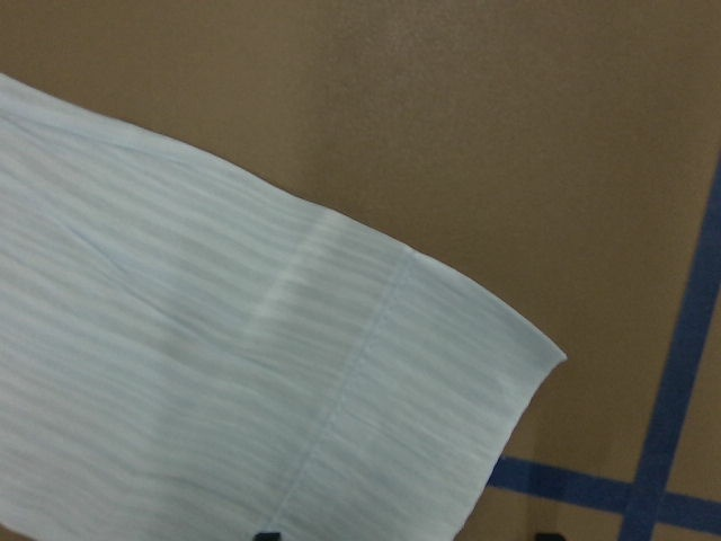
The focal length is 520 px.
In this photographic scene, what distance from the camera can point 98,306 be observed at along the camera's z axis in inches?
5.81

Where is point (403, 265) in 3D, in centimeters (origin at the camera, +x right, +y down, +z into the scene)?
(1.2, -0.1, 15.0)

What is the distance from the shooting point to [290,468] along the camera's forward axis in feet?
0.493

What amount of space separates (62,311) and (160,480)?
0.183 feet

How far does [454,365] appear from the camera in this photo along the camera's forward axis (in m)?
0.151

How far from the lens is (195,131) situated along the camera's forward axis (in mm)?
147

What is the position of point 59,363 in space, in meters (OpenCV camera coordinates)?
(-0.086, 0.027, 0.147)

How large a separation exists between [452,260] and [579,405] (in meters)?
0.056

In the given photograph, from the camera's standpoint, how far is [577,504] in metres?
0.153

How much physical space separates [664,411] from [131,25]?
19.0 centimetres

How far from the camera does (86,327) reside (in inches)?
5.81

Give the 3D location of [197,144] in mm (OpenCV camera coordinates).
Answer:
(-46, -35, 147)

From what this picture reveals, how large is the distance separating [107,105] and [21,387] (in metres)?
0.083

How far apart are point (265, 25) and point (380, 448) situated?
0.125 meters

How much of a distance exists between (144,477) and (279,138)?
0.343 ft

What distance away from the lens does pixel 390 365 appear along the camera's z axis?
15.1 centimetres

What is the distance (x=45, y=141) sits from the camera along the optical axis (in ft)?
0.479

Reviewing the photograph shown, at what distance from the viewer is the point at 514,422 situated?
152 millimetres
